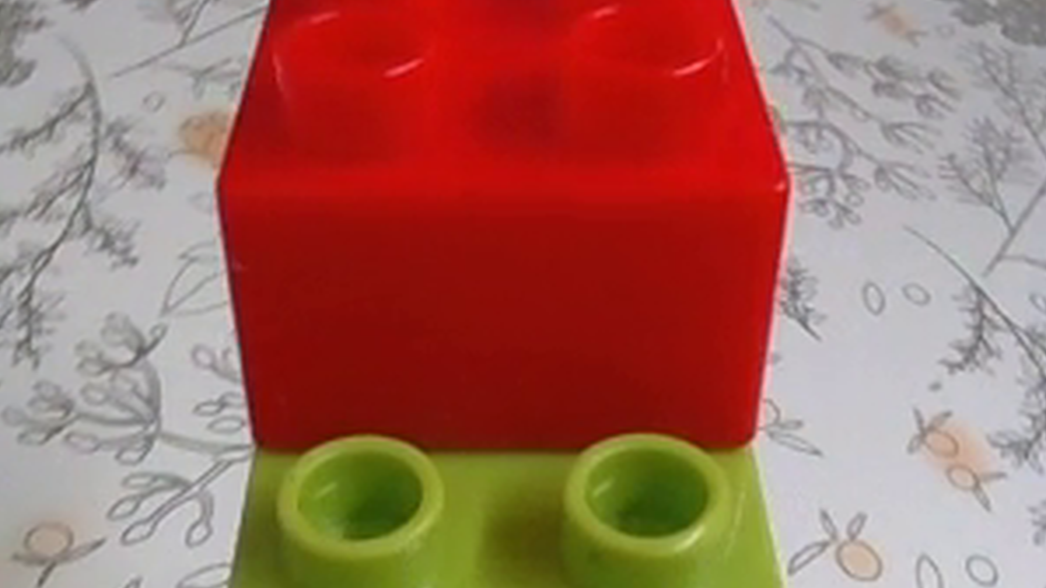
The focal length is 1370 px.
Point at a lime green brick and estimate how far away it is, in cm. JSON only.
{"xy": [400, 572], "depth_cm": 7.4}
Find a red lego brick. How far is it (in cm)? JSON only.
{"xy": [502, 187], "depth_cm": 7.4}
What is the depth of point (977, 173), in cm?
34.3
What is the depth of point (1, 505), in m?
0.210
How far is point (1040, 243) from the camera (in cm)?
32.3
